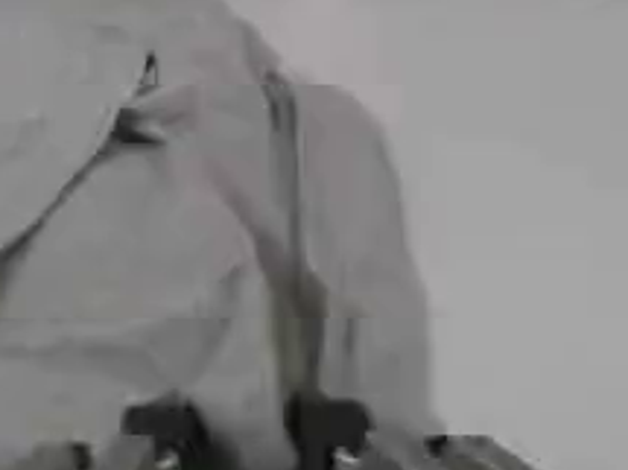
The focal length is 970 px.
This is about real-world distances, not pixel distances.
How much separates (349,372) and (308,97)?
160 millimetres

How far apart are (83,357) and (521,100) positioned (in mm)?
256

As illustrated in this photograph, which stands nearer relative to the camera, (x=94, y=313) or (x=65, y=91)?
(x=94, y=313)

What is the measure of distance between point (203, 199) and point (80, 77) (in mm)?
117

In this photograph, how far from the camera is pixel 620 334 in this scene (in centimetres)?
28.8

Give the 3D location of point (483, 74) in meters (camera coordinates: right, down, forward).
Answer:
(0.077, -0.074, 0.454)

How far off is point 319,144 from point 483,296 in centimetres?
9.4

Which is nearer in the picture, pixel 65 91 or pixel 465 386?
pixel 465 386

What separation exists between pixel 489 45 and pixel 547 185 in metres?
0.15

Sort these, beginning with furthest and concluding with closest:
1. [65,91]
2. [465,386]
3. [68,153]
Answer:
[65,91] → [68,153] → [465,386]

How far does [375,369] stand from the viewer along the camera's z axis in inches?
10.23

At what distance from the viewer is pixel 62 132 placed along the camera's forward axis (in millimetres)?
346

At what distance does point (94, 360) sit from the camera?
246 mm

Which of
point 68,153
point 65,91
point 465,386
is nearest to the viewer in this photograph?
point 465,386

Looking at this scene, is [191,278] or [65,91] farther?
[65,91]

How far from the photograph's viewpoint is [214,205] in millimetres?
312

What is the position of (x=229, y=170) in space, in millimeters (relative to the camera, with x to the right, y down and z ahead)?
(-30, -22, 334)

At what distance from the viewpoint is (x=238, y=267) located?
0.28 meters

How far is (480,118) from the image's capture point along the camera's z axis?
0.41 metres

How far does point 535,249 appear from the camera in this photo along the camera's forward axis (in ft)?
1.06

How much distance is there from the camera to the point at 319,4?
0.53 metres

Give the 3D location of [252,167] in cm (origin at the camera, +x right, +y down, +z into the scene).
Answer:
(-2.2, -2.3, 33.7)

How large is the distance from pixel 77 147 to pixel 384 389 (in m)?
0.15
